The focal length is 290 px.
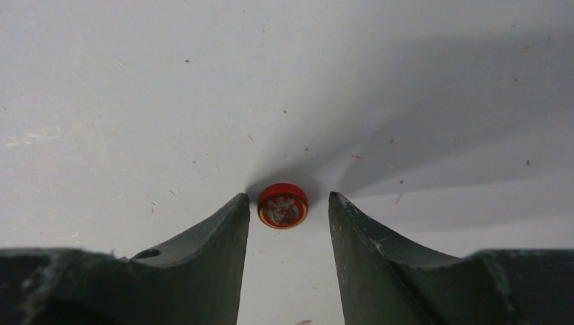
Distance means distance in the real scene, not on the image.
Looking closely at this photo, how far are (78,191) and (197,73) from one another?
88mm

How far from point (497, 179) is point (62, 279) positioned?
0.183 meters

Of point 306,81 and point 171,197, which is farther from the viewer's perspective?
point 171,197

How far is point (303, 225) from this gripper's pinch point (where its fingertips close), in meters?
0.023

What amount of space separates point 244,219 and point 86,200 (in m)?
0.085

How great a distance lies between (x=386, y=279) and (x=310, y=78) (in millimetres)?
86

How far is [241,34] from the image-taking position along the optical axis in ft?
0.362

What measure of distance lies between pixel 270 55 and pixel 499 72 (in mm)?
98

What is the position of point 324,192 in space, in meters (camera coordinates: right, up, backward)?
(0.018, -0.015, -0.152)

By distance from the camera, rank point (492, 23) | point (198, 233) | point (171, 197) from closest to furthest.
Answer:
1. point (198, 233)
2. point (492, 23)
3. point (171, 197)

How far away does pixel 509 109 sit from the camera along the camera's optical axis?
0.133 meters

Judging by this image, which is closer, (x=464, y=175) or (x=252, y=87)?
(x=252, y=87)

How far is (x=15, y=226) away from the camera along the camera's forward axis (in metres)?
0.152

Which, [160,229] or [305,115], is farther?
[160,229]

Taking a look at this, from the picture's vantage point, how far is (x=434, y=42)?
0.116 meters

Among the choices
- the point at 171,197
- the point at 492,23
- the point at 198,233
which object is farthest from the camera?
the point at 171,197

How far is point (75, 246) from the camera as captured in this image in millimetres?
162

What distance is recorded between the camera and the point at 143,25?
10.7 cm

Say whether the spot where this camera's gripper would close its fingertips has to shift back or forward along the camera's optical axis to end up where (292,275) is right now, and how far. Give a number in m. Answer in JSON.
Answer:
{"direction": "forward", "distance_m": 0.035}

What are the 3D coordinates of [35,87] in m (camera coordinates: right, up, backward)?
(-0.102, 0.031, -0.116)

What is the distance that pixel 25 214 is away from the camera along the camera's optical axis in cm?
14.8

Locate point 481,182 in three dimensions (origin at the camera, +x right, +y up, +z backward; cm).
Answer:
(10.3, -1.0, -15.4)

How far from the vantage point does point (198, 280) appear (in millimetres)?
66

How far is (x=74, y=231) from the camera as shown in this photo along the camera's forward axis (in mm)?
156

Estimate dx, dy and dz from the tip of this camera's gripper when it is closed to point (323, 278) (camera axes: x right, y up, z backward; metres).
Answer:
(0.023, -0.057, -0.039)

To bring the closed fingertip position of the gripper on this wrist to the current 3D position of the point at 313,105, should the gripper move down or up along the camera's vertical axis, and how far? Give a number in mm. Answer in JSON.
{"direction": "up", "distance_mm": 42}

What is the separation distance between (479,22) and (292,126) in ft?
0.278
